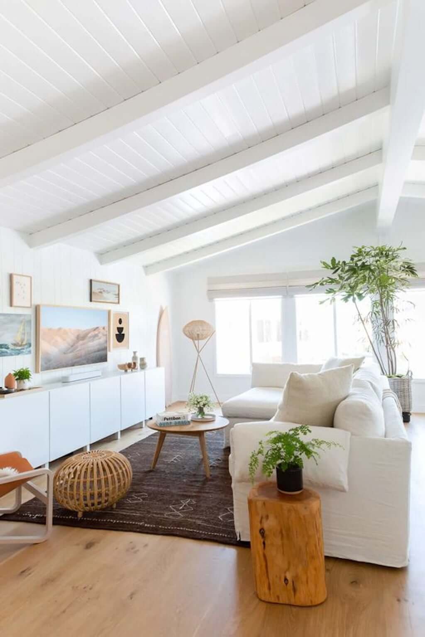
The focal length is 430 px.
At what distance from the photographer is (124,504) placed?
9.80 ft

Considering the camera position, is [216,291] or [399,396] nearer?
[399,396]

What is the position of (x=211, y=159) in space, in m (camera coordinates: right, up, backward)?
(-0.01, 1.33, -3.59)

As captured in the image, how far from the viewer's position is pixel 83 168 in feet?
10.7

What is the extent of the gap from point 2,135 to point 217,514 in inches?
107

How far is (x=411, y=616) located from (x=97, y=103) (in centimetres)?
300

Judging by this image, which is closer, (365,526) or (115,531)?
(365,526)

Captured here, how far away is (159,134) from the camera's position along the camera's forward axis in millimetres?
3094

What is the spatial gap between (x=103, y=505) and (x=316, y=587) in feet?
4.94

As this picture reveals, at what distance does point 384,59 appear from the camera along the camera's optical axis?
2855 millimetres

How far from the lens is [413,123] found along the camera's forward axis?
3.08 meters

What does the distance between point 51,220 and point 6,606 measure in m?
3.08

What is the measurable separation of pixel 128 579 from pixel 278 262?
5335mm

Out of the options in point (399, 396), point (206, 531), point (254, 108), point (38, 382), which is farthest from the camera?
point (399, 396)

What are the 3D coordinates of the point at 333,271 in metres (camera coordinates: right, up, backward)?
(1.62, 0.63, -5.71)

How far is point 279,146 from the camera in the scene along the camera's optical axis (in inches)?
136

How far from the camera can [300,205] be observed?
5480mm

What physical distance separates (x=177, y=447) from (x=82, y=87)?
134 inches

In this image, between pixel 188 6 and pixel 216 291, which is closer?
pixel 188 6

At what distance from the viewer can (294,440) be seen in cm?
207

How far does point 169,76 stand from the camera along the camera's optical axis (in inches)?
94.8

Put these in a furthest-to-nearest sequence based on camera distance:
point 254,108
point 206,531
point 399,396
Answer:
point 399,396
point 254,108
point 206,531

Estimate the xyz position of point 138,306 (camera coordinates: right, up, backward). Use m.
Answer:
(-1.07, 0.17, -6.18)
